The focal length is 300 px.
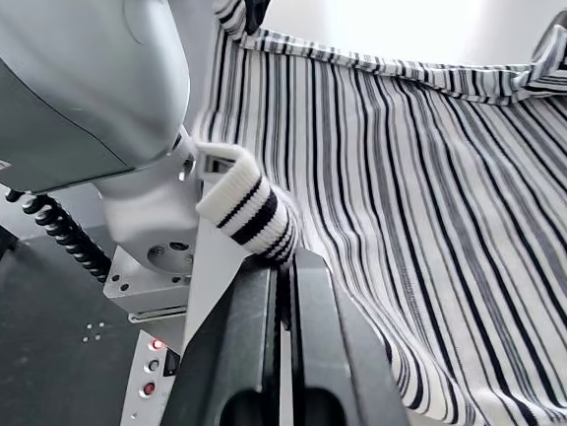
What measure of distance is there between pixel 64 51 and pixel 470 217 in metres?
0.249

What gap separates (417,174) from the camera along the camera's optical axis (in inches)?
8.89

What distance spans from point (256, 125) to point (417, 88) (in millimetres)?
152

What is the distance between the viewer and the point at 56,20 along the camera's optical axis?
0.149 metres

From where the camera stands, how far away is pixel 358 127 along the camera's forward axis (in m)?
0.261

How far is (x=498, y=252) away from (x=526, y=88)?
179 mm

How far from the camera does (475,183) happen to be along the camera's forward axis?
213 mm

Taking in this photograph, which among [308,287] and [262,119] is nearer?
[308,287]

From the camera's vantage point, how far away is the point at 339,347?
57 millimetres

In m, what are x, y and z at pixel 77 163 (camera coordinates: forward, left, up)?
(0.196, 0.131, 0.031)

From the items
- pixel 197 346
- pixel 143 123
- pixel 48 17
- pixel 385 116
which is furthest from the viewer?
pixel 385 116

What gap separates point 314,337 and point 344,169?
0.624 ft

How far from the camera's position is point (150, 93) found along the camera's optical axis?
18.7 cm

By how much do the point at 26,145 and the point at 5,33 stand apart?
6.4 centimetres

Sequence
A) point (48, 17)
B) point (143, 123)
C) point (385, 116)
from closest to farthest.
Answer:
point (48, 17) < point (143, 123) < point (385, 116)

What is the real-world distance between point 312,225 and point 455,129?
15.2 centimetres

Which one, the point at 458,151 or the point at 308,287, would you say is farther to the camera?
the point at 458,151

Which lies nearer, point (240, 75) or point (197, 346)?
point (197, 346)

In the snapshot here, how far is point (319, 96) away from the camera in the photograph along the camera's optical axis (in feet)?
0.946

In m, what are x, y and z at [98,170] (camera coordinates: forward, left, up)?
(0.203, 0.122, 0.028)

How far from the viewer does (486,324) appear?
0.151 metres

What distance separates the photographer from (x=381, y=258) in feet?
0.604

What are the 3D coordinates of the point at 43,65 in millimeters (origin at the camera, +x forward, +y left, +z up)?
(152, 116, 71)
